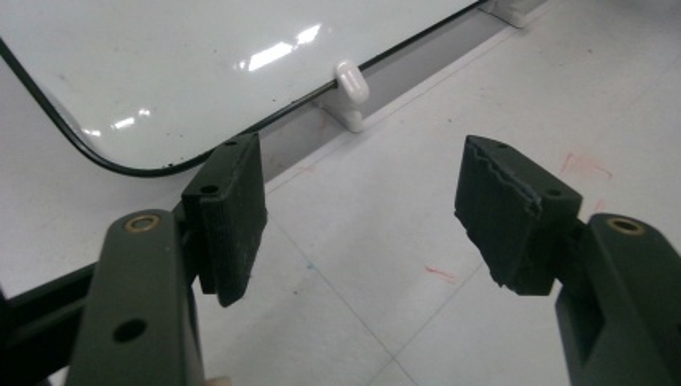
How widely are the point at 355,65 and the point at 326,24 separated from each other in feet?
0.078

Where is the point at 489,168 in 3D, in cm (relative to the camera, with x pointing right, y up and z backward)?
(4.0, 0.7, -9.3)

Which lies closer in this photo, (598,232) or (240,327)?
(598,232)

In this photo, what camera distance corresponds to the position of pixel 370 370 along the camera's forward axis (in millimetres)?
132

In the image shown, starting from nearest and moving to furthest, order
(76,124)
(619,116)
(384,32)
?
(76,124) → (384,32) → (619,116)

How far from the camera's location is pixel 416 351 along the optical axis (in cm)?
13.7

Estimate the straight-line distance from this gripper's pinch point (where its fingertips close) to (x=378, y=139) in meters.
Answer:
0.093

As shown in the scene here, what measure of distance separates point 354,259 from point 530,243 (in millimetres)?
87

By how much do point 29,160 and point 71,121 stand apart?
83 millimetres

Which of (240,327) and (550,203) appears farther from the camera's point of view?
(240,327)

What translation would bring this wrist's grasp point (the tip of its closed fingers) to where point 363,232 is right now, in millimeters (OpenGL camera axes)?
(6, -23, -56)

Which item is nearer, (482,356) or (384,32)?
(482,356)

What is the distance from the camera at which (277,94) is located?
15.9 cm

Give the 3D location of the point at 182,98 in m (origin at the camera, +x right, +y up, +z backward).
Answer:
(-0.064, 0.038, -0.140)

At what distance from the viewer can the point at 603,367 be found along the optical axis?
0.060 metres

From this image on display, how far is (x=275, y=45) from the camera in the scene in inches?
6.24

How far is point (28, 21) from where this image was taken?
0.387ft

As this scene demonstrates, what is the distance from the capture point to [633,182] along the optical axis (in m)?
0.189

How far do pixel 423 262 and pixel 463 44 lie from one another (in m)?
0.173

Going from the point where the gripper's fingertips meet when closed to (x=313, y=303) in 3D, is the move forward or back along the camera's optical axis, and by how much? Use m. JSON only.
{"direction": "forward", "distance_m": 0.037}

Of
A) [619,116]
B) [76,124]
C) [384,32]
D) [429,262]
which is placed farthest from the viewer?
[619,116]

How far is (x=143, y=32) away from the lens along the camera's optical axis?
0.439ft

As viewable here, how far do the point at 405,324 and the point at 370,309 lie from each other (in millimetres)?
15

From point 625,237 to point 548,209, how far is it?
0.014 meters

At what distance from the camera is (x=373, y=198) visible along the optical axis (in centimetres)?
17.4

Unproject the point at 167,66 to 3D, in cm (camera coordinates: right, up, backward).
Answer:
(-6.9, 5.0, -13.8)

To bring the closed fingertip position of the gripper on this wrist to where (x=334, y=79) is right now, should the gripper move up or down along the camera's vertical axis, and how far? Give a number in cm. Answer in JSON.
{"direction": "up", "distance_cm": 5.2}
